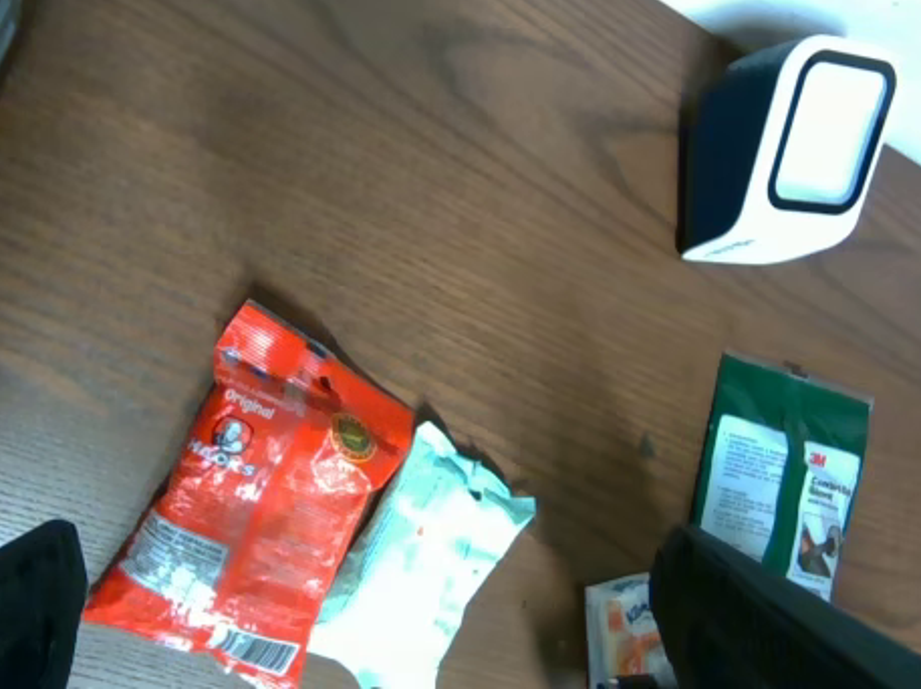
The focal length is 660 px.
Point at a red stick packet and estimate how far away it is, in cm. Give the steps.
Pixel: (218, 585)
Opposite edges: (177, 465), (345, 548)
Size in the image = √((345 - 177)² + (548 - 465)²) = 187 px
Real size ≈ 9.0 cm
Depth = focal length × real size / size in the image = 660 × 9.0 / 187 = 31.8 cm
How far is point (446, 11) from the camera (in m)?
0.373
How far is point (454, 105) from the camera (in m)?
0.374
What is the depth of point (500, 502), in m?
0.355
